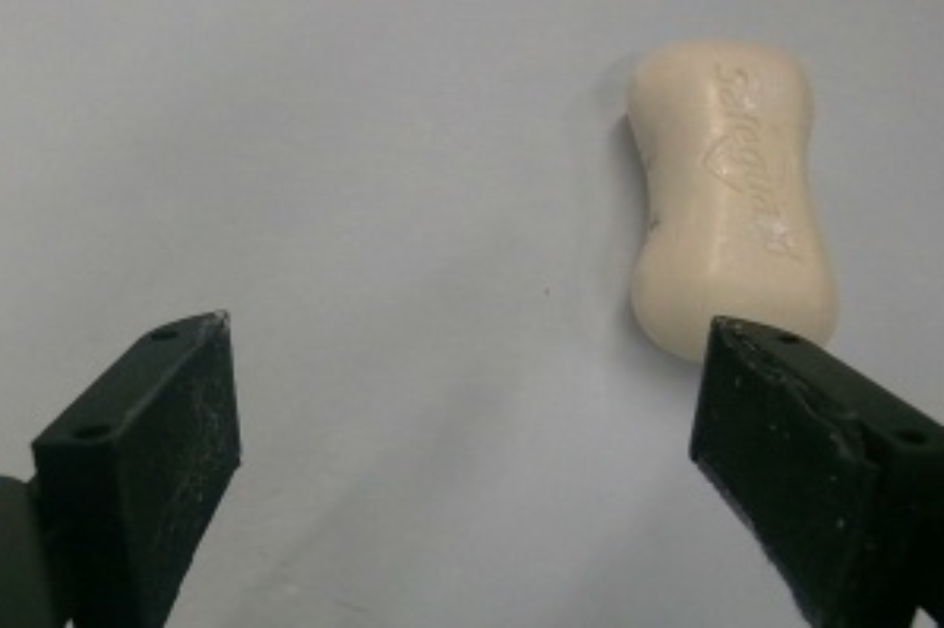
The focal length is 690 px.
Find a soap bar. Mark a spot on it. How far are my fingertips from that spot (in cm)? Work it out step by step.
Where the fingertips would meet: at (453, 346), depth: about 10.8 cm
Soap bar: at (727, 187), depth: about 17.0 cm
Ahead = object depth - fingertip depth = 17.0 - 10.8 = 6.2 cm
Right of the fingertips: about 7.1 cm
Down from the fingertips: about -4.2 cm
Distance = sqrt(ahead^2 + right^2 + down^2) = sqrt(6.2^2 + 7.1^2 + (-4.2)^2) = 10.3 cm
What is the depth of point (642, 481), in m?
0.177
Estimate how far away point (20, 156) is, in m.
0.191
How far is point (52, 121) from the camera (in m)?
0.194
